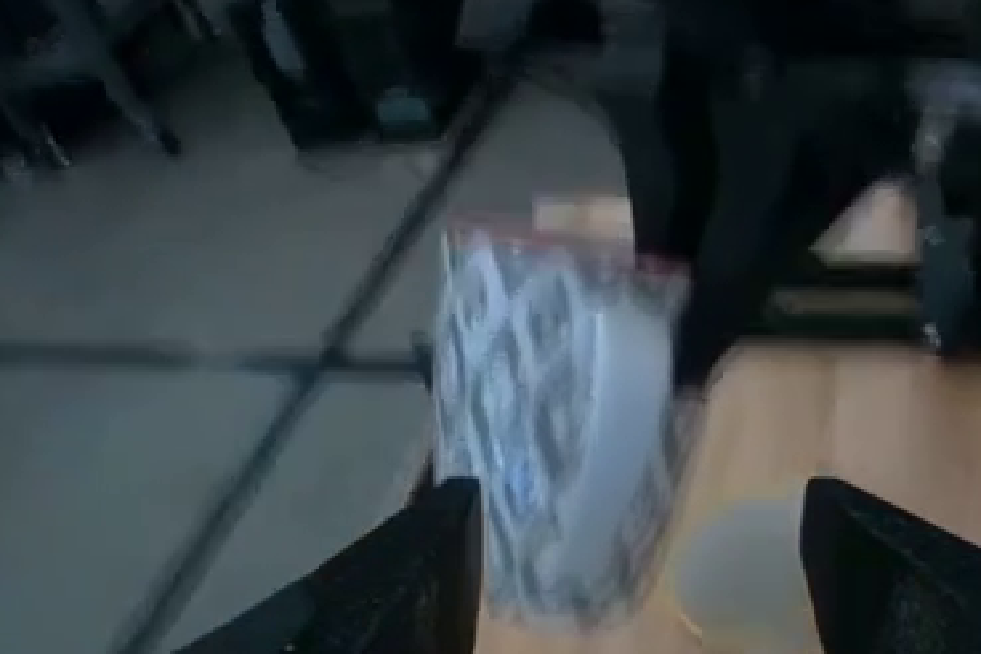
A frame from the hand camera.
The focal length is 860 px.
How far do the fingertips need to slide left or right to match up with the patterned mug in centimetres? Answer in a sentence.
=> The left/right displacement of the patterned mug relative to the tool tip is 1.7 centimetres to the left.
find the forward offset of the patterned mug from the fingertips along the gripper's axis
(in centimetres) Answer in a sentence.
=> The forward offset of the patterned mug from the gripper's fingertips along the gripper's axis is 10.3 centimetres.
